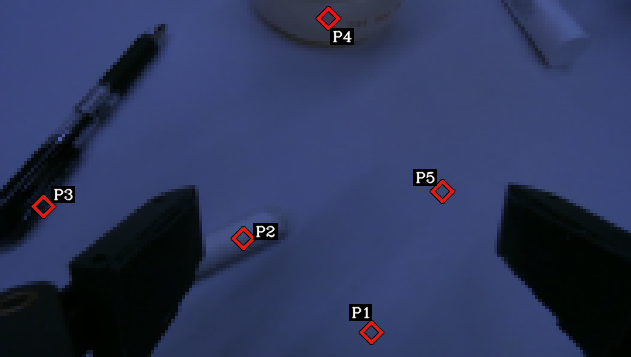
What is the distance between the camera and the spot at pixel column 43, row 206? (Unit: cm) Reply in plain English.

The spot at pixel column 43, row 206 lies at roughly 13.8 centimeters from the camera.

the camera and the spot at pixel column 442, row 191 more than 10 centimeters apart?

yep

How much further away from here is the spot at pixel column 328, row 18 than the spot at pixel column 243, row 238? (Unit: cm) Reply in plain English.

Compared with the spot at pixel column 243, row 238, the spot at pixel column 328, row 18 is farther from the lens by 4.8 centimeters.

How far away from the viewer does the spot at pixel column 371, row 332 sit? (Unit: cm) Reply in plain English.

The z-distance from the camera to the spot at pixel column 371, row 332 is 13.1 centimeters.

